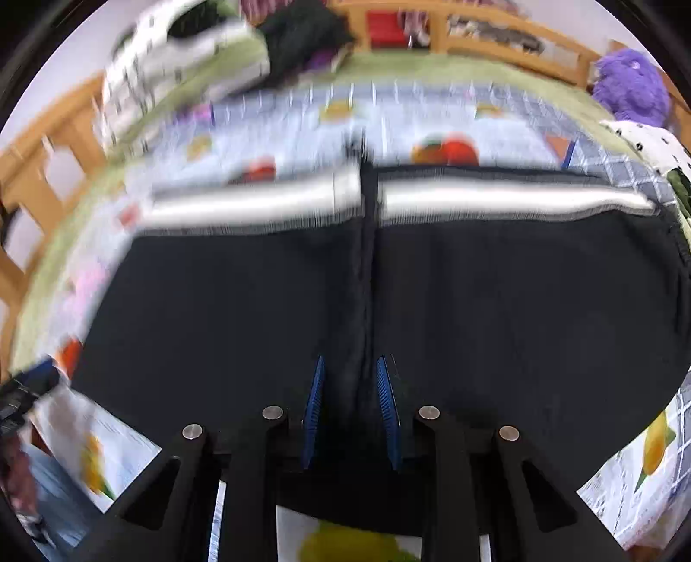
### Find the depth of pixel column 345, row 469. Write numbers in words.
twelve centimetres

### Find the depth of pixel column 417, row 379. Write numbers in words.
fourteen centimetres

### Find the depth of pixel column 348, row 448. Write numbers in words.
twelve centimetres

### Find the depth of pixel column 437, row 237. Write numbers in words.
eighteen centimetres

